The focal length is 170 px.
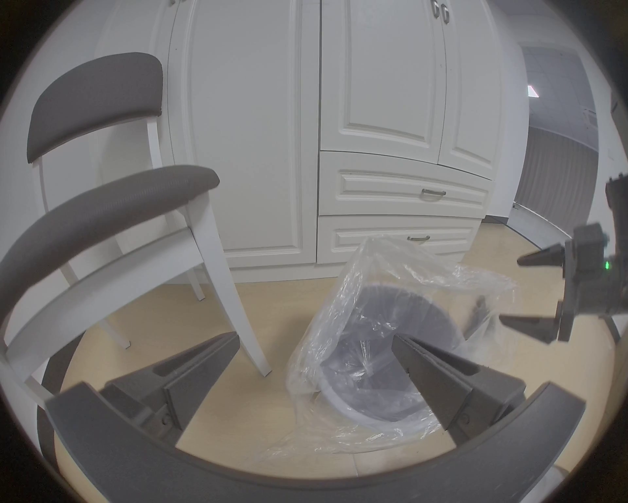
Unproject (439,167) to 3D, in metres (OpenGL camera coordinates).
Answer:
(0.412, 0.276, -0.442)

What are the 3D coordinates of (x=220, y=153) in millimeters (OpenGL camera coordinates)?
(-240, 254, -367)

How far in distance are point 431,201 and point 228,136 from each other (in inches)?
25.82

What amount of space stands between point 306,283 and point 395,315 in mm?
400

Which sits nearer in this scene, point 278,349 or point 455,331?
point 455,331

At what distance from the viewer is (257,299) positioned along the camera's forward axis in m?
0.556

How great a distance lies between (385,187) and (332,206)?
0.169 meters

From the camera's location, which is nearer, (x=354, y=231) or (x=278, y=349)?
(x=278, y=349)

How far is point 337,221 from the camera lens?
1.698 ft

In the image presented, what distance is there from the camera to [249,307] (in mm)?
528

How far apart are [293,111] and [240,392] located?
68.1 cm

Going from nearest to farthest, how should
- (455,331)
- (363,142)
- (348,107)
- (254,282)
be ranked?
(455,331)
(348,107)
(363,142)
(254,282)

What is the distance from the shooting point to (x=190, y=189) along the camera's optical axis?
109mm

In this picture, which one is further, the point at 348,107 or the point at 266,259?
the point at 266,259

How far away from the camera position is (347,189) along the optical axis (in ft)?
1.516

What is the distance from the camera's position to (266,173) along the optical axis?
1.362 ft

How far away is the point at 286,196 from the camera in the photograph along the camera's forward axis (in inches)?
17.95

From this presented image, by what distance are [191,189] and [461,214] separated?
2.744 ft

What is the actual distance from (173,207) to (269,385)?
41.5 cm

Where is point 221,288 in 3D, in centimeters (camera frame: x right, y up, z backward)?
(-11.1, -4.5, -18.8)

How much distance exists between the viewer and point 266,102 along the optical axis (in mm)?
315

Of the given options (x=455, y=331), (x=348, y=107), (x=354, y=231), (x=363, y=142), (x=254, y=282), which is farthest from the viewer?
(x=254, y=282)

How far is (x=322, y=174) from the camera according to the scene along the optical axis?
0.429 metres
